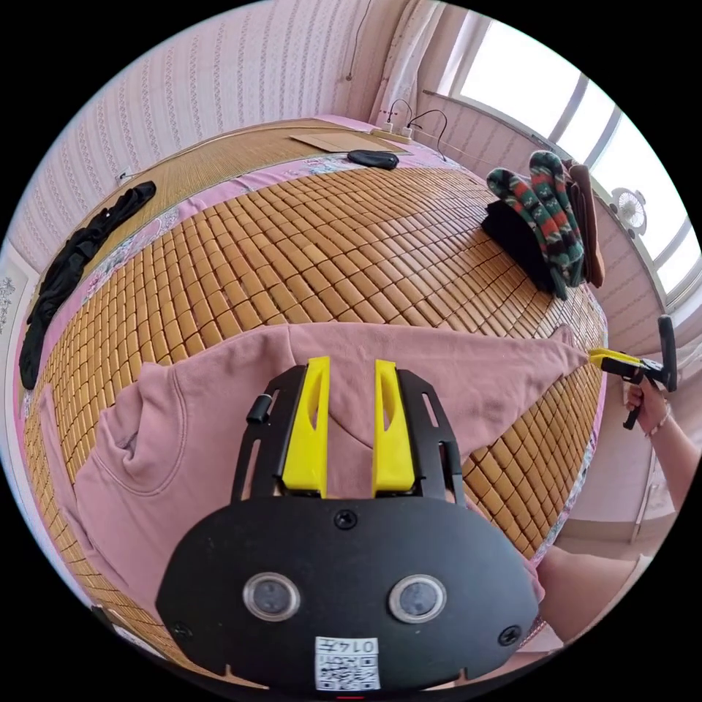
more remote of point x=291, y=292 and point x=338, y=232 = point x=338, y=232
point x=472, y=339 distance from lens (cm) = 29
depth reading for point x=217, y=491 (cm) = 16
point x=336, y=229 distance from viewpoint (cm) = 35
